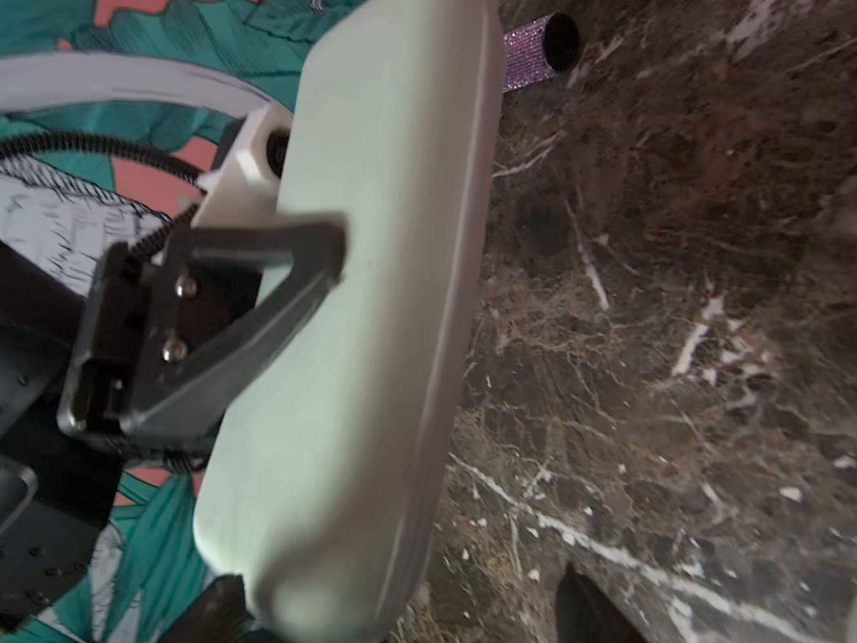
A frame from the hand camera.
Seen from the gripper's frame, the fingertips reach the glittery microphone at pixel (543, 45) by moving 9.3cm to the right, 11.9cm up and 28.9cm forward.
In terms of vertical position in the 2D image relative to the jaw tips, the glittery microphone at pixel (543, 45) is further up.
